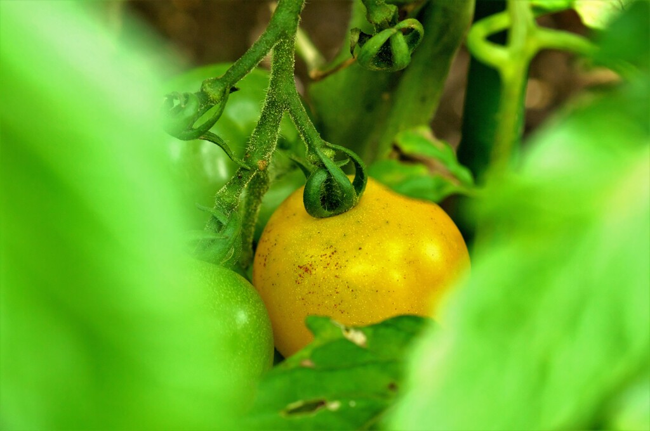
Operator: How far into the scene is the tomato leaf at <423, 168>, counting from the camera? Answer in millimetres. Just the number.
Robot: 275
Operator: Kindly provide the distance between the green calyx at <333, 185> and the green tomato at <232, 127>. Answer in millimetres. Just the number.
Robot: 81
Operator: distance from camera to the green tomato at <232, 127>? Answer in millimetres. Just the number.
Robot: 345
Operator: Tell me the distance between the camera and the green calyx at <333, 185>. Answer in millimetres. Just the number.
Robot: 275
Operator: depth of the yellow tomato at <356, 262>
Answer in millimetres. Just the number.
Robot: 267
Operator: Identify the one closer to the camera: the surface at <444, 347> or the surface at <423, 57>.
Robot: surface at <444, 347>
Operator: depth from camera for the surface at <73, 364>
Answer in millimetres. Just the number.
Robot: 142
